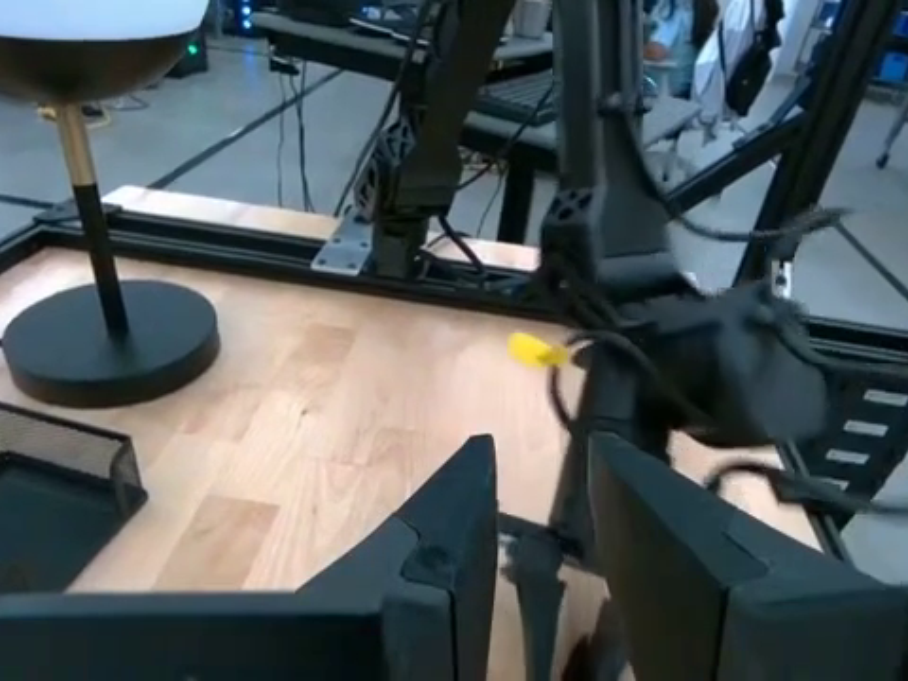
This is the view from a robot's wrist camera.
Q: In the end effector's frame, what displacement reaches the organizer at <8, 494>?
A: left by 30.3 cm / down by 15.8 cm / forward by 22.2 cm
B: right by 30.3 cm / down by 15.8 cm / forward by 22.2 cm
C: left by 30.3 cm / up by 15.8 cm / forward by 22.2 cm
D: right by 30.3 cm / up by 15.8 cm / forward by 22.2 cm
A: A
